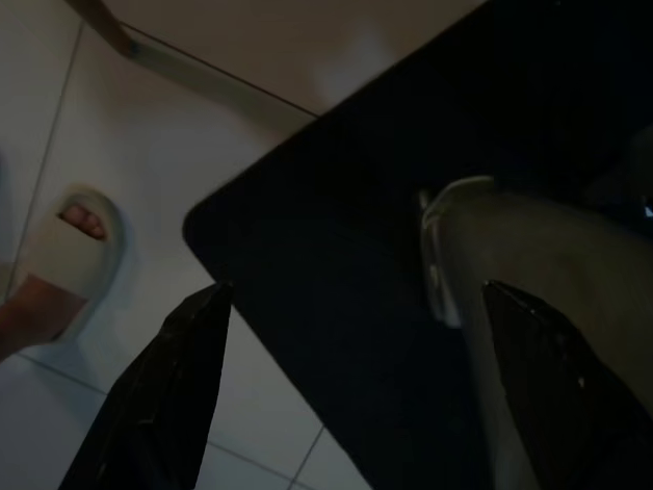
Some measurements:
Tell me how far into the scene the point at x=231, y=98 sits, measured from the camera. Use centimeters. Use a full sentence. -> The distance between the lens and the point at x=231, y=98 is 58.9 centimeters.
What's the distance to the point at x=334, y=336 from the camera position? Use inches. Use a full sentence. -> The camera sees the point at x=334, y=336 at a depth of 25.8 inches.
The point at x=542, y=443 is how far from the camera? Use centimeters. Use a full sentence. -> The estimated depth of the point at x=542, y=443 from the camera is 8.2 centimeters.
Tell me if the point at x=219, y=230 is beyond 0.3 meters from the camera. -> yes
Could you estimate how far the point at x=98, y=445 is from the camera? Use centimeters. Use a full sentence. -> Measured from the camera, the point at x=98, y=445 is 6.2 centimeters away.
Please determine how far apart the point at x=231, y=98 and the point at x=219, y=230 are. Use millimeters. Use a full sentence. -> The vector from the point at x=231, y=98 to the point at x=219, y=230 has a length of 190 millimeters.
